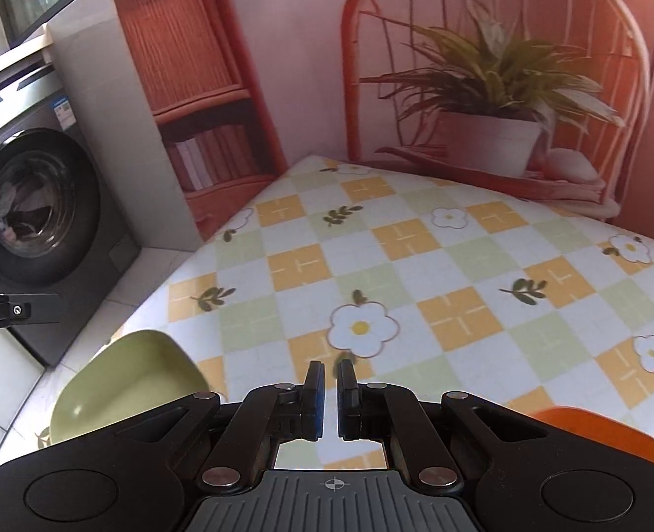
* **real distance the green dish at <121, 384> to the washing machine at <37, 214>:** 112.5 centimeters.
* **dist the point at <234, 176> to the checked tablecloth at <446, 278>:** 45.3 centimeters.
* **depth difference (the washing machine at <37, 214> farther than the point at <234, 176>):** 34.3 centimeters.
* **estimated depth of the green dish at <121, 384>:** 27.6 centimeters.
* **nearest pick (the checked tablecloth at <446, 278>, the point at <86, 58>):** The checked tablecloth at <446, 278>.
